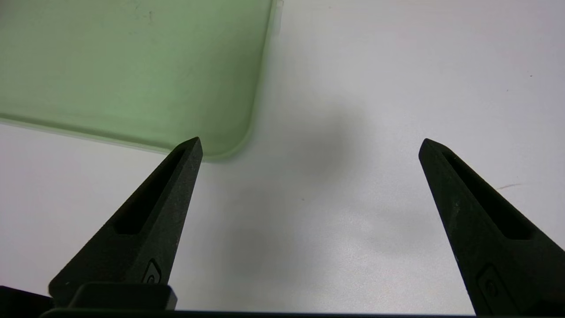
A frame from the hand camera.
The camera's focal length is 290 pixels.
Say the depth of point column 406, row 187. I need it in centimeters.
approximately 22.3 centimeters

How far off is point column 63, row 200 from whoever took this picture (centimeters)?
approximately 24.8 centimeters

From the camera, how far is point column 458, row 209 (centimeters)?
approximately 8.9 centimeters

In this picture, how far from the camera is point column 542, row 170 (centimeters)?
approximately 21.4 centimeters

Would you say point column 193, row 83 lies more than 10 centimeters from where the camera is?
yes

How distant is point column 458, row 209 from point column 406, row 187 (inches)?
approximately 5.5 inches

